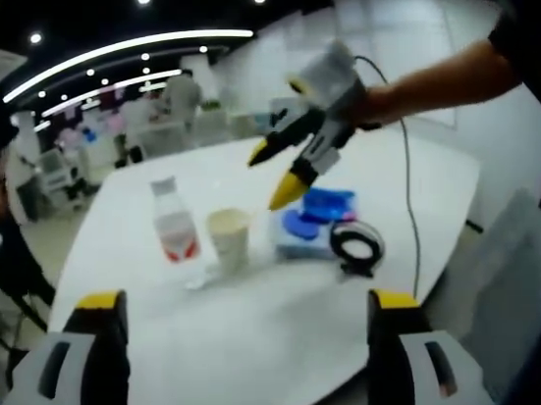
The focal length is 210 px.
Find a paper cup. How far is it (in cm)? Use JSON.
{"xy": [227, 225], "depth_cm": 31.1}
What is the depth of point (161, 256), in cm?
37.3
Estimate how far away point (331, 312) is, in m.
0.24
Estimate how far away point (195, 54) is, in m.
4.48
